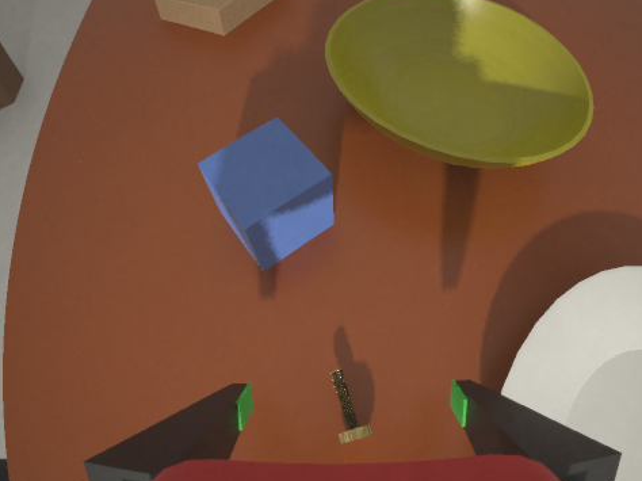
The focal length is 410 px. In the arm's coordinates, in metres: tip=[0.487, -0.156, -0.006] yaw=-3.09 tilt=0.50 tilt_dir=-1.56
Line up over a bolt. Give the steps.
Bolt: at (348, 409)
Spot straight below the gripper: (350, 402)
Offset right in the image ≈ -0.001 m
Offset up in the image ≈ -0.004 m
Image right, in the arm's axes = (cos(yaw), sin(yaw)) = (cos(-3.09), sin(-3.09)) = (-0.999, -0.052)
Image up, in the arm's axes = (-sin(yaw), cos(yaw)) = (0.052, -0.999)
Move = offset right × image right + offset up × image up = -0.001 × (-0.999, -0.052) + (-0.004) × (0.052, -0.999) = (0.001, 0.004) m
New position = tip + move = (0.487, -0.156) + (0.001, 0.004) = (0.488, -0.152) m
Length of the move = √(0.001² + 0.004²) = 0.004 m
Lined up already (within 0.02 m)? 0.004 < 0.02, so yes
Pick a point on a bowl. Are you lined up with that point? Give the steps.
Bowl: at (459, 79)
Spot straight below the gripper: (350, 402)
Offset right in the image ≈ 0.077 m
Offset up in the image ≈ 0.202 m
Image right, in the arm's axes = (cos(yaw), sin(yaw)) = (cos(-3.09), sin(-3.09)) = (-0.999, -0.052)
Image up, in the arm's axes = (-sin(yaw), cos(yaw)) = (0.052, -0.999)
Move = offset right × image right + offset up × image up = 0.077 × (-0.999, -0.052) + 0.202 × (0.052, -0.999) = (-0.066, -0.206) m
New position = tip + move = (0.487, -0.156) + (-0.066, -0.206) = (0.421, -0.362) m
Length of the move = √((-0.066)² + (-0.206)²) = 0.216 m
Lined up (within 0.02 m)? 0.216 ≥ 0.02, so no
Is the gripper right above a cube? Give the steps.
Cube: at (271, 191)
Spot straight below the gripper: (350, 402)
Offset right in the image ≈ -0.033 m
Offset up in the image ≈ 0.081 m
Image right, in the arm's axes = (cos(yaw), sin(yaw)) = (cos(-3.09), sin(-3.09)) = (-0.999, -0.052)
Image up, in the arm's axes = (-sin(yaw), cos(yaw)) = (0.052, -0.999)
Move = offset right × image right + offset up × image up = -0.033 × (-0.999, -0.052) + 0.081 × (0.052, -0.999) = (0.037, -0.079) m
New position = tip + move = (0.487, -0.156) + (0.037, -0.079) = (0.524, -0.235) m
Length of the move = √(0.037² + (-0.079)²) = 0.087 m
Lined up (within 0.02 m)? 0.087 ≥ 0.02, so no
